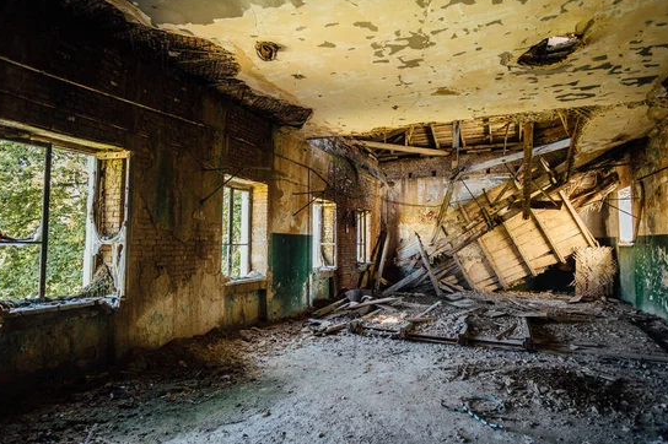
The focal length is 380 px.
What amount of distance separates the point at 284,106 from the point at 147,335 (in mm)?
3465

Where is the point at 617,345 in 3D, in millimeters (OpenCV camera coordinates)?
(3639, 1585, 4947)

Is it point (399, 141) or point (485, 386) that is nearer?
point (485, 386)

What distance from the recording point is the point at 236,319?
5.55 m

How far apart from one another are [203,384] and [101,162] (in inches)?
99.0

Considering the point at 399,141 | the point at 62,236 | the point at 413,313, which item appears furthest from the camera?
the point at 399,141

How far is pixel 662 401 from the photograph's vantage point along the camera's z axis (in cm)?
334

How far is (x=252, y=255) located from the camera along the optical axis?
620 centimetres

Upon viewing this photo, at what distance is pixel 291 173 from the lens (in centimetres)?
686

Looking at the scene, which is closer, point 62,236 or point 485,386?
point 485,386

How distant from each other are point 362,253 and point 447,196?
2.69m

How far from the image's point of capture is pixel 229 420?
302 centimetres

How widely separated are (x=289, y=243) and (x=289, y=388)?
3.27 m

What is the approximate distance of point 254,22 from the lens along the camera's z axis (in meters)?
3.38

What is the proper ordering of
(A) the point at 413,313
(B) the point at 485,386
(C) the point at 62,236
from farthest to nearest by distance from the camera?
(A) the point at 413,313
(C) the point at 62,236
(B) the point at 485,386

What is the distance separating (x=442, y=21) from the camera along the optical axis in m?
3.32

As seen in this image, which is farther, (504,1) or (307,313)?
(307,313)

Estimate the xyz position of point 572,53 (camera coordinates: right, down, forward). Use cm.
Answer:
(241, -171, 385)

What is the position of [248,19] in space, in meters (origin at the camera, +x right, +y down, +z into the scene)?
(-0.74, -1.77, 3.32)

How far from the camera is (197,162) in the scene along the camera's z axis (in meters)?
4.80

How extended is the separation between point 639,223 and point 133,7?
8776 mm

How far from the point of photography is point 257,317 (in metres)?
6.02

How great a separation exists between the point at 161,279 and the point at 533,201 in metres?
8.42
